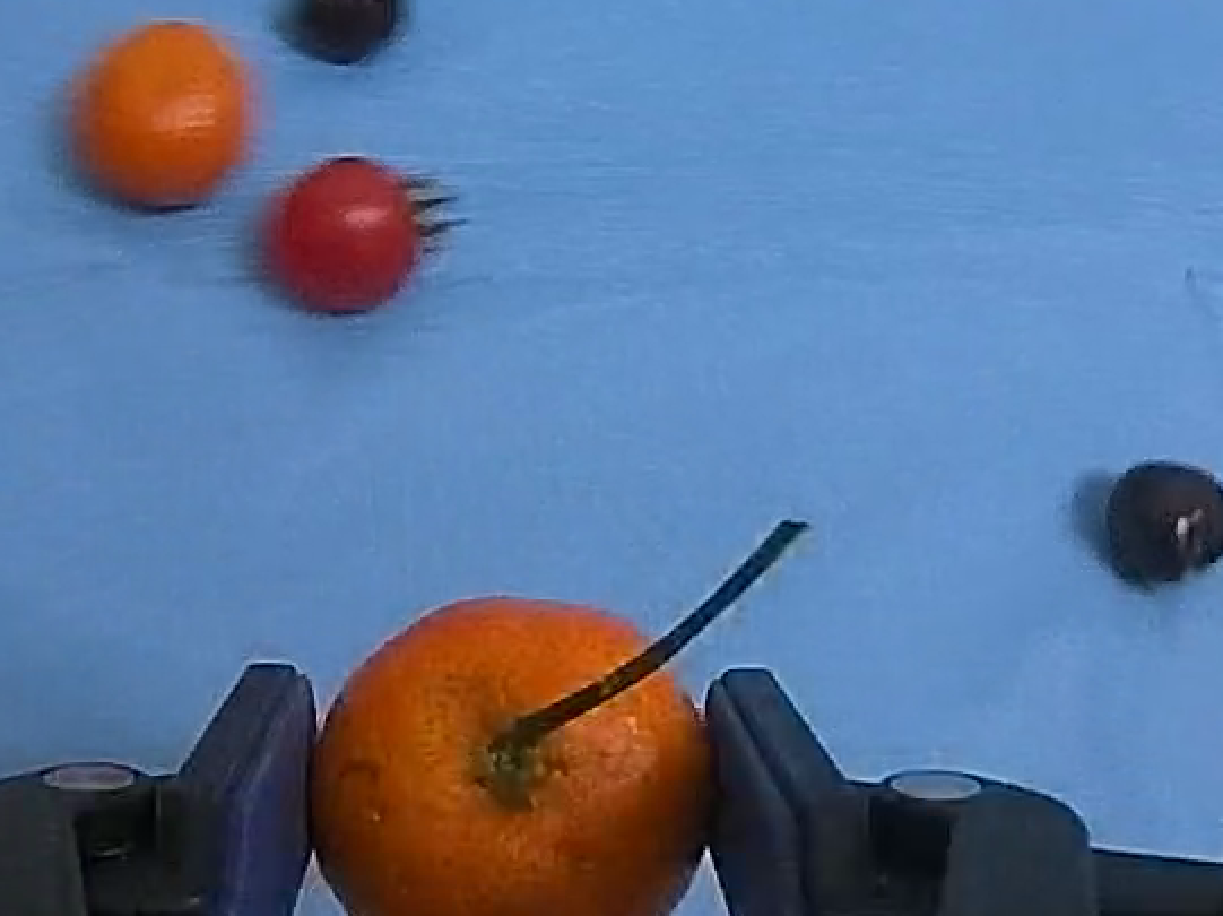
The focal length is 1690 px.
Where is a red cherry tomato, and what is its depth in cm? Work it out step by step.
Position in the image: (342, 236)
Opposite edges: (265, 211), (422, 263)
Span in pixels = sqrt((422 - 265)^2 + (263 - 211)^2) = 165 px
Real span: about 3.3 cm
Distance from the camera = focal length * real span / span in pixels = 1690 * 3.3 / 165 = 33.8 cm
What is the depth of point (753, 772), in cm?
12.0
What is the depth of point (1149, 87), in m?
0.429
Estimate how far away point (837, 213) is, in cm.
38.3
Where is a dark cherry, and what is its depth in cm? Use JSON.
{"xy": [342, 3], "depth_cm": 37.4}
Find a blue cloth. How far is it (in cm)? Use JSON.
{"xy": [794, 236], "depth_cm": 37.7}
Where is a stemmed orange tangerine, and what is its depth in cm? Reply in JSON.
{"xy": [512, 794], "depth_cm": 12.7}
